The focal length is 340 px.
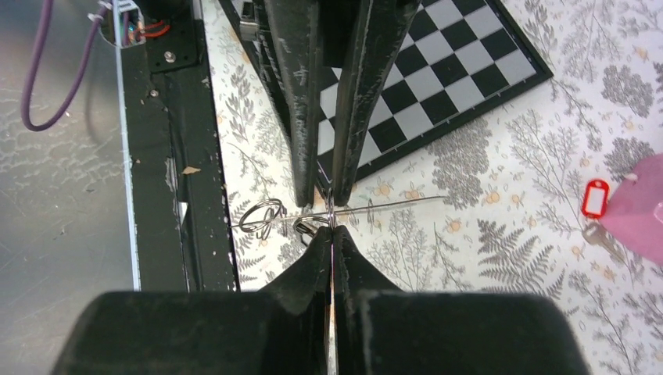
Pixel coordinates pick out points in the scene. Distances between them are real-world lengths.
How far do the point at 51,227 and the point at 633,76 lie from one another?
0.77 meters

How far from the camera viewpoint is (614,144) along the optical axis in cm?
40.6

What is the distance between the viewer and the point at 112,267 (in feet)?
1.39

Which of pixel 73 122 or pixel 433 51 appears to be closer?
pixel 433 51

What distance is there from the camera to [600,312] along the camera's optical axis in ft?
1.24

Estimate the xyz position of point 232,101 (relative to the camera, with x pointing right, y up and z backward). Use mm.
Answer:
(-137, 121, -451)

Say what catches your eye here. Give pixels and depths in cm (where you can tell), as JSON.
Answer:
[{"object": "red-headed key", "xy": [596, 198], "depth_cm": 39.4}, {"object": "black rail", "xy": [176, 172], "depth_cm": 44.0}, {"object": "keyring", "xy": [324, 221]}, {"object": "chessboard", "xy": [439, 86], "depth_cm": 41.3}, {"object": "pink metronome", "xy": [636, 211], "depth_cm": 34.8}]

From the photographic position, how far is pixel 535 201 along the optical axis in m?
0.40

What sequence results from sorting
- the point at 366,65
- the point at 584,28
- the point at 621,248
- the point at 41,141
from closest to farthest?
1. the point at 366,65
2. the point at 621,248
3. the point at 584,28
4. the point at 41,141

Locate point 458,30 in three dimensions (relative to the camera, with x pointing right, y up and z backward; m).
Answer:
(0.156, 0.202, -0.422)

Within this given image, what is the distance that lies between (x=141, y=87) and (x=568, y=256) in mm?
584

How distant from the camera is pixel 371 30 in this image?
0.12 metres

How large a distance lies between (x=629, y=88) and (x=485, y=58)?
0.18 m

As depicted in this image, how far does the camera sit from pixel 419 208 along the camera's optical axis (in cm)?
41.1

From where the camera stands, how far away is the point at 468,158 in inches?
16.37

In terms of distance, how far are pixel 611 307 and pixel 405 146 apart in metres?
0.29

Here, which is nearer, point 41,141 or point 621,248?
point 621,248

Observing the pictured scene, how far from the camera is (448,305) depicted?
1.29 inches
